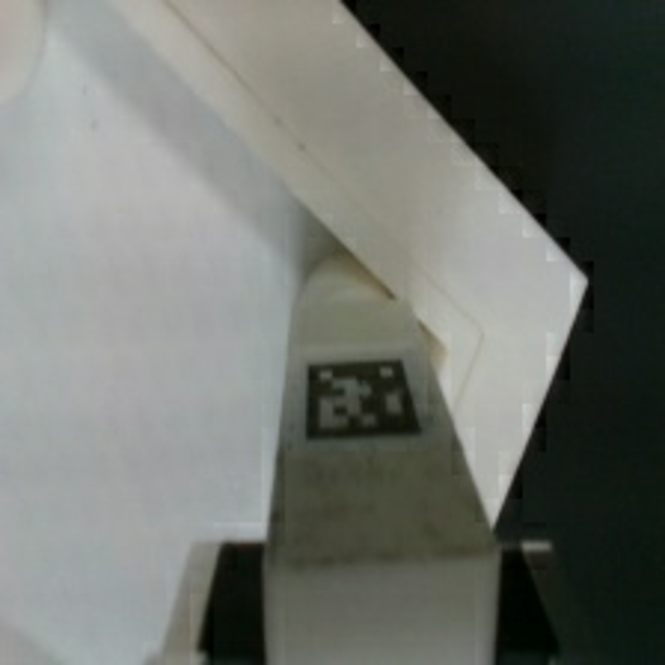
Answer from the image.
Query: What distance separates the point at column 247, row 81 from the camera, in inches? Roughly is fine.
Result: 4 inches, roughly.
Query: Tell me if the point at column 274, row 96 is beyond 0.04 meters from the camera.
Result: yes
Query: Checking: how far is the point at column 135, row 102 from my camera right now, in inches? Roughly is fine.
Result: The camera is 5 inches from the point at column 135, row 102.
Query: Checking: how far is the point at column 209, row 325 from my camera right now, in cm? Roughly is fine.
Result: The camera is 15 centimeters from the point at column 209, row 325.
